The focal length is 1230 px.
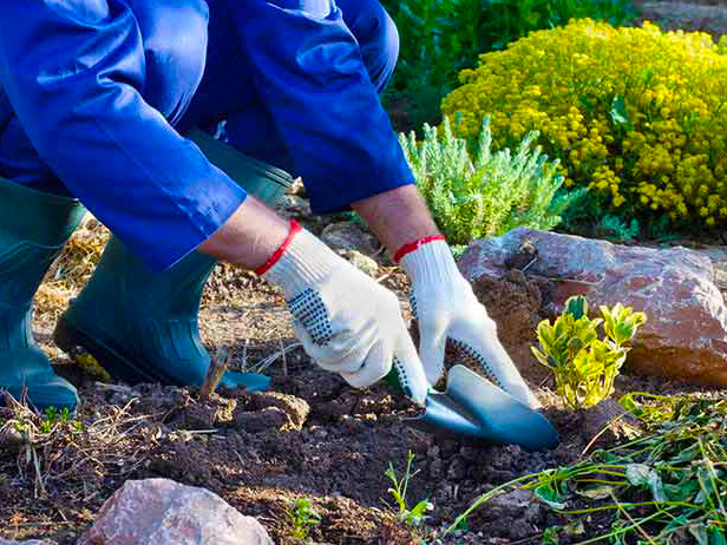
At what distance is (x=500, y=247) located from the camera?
3.09 meters

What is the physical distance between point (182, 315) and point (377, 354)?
0.70 meters

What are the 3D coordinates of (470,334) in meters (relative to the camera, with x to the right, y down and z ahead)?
(0.21, 0.12, 2.42)

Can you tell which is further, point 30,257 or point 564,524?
point 30,257

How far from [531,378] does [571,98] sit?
183cm

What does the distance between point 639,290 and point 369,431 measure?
34.2 inches

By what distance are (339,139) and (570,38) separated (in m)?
2.31

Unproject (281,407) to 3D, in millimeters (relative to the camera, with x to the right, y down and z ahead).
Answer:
(-163, 268, 2438)

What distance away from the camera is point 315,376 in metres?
2.77

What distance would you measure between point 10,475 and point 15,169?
0.64m

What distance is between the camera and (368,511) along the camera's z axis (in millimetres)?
2037

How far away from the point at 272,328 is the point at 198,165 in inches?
47.6

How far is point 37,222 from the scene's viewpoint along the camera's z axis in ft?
8.03

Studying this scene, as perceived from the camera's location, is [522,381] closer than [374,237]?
Yes

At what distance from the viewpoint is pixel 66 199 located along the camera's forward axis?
2.46 metres

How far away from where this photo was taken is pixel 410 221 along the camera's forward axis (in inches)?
97.9

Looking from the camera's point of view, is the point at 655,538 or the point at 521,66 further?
the point at 521,66

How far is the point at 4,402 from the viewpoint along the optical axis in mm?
2501

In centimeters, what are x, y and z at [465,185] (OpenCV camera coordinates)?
(32, -27, 382)

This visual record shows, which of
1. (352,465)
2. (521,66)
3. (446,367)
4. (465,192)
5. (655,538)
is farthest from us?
(521,66)

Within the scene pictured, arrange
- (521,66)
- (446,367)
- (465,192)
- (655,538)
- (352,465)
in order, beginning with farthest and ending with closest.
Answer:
(521,66), (465,192), (446,367), (352,465), (655,538)

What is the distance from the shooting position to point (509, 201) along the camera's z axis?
3811 mm

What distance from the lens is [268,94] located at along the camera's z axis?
257cm
